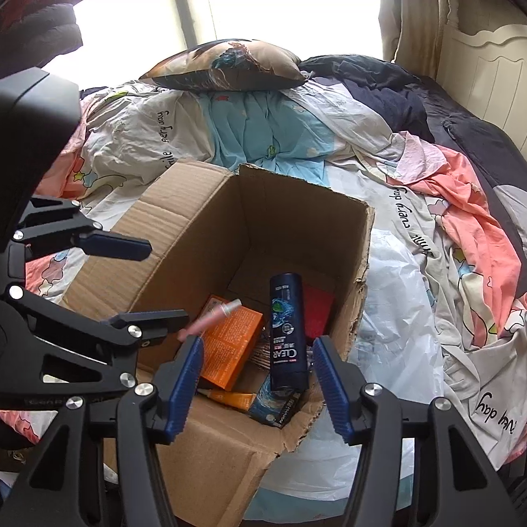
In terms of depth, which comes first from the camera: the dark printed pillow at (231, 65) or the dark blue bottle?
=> dark blue bottle
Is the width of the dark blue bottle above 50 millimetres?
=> nope
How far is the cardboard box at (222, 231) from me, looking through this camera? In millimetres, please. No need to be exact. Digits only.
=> 298
